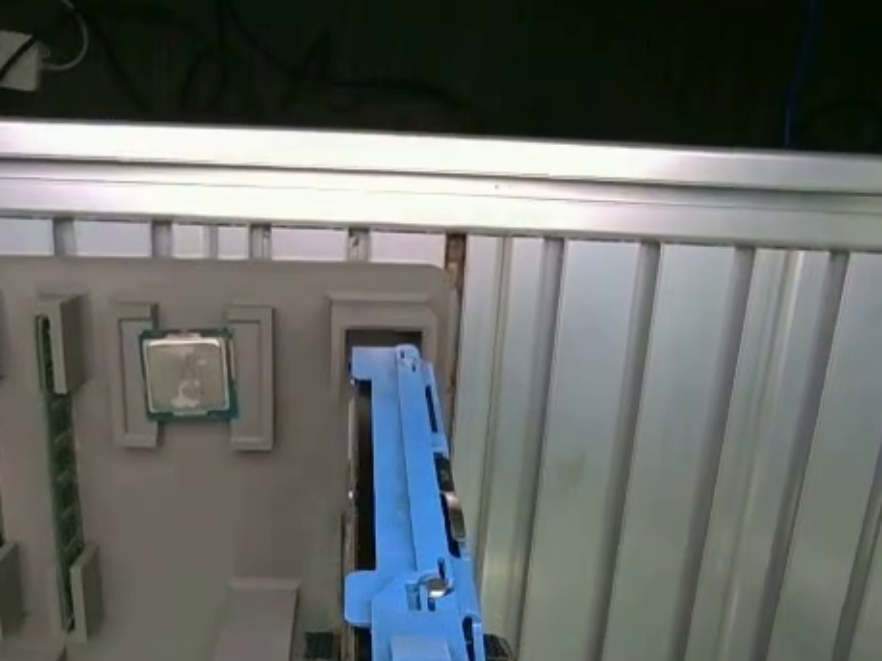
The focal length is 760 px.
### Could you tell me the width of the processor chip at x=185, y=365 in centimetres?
3.5 centimetres.

